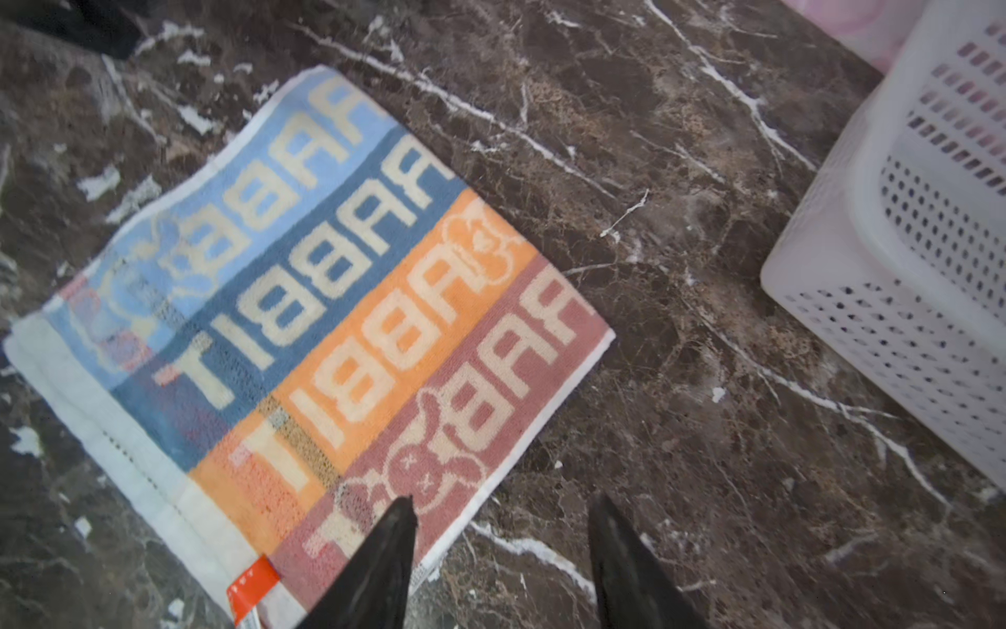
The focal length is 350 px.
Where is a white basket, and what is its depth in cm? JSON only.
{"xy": [885, 265], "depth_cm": 15.3}
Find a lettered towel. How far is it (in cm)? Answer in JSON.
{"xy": [316, 346], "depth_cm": 21.2}
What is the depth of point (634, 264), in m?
0.25
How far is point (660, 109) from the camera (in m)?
0.28
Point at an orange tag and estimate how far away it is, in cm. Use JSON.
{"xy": [260, 577], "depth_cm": 18.0}
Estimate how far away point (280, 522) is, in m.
0.19
